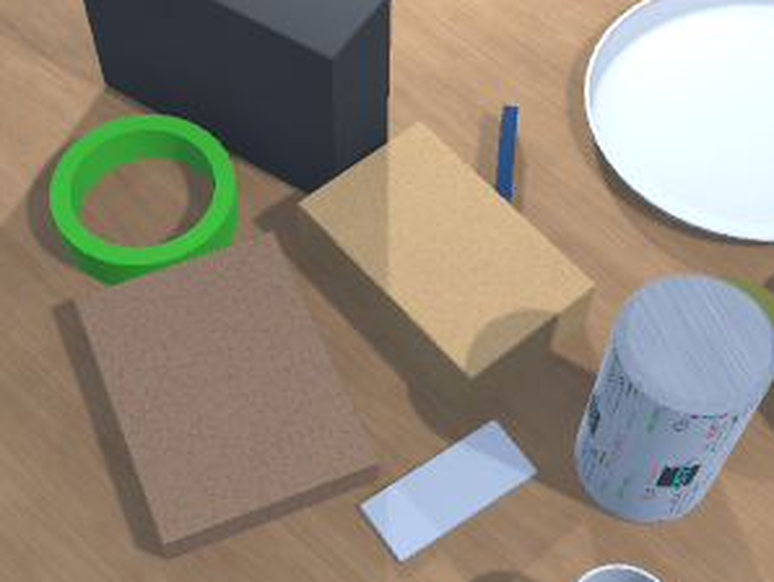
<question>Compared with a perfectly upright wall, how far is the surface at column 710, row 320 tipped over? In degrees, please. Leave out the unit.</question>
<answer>90</answer>
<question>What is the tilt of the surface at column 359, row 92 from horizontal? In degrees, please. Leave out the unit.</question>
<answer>90</answer>
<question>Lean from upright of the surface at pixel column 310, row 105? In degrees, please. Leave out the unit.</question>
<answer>0</answer>
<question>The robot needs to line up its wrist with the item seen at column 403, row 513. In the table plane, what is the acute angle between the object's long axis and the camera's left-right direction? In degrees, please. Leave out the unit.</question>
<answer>35</answer>
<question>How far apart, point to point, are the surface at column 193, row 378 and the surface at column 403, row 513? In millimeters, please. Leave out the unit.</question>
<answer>120</answer>
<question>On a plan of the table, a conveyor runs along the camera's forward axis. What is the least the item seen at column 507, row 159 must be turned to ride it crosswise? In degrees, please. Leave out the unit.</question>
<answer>84</answer>
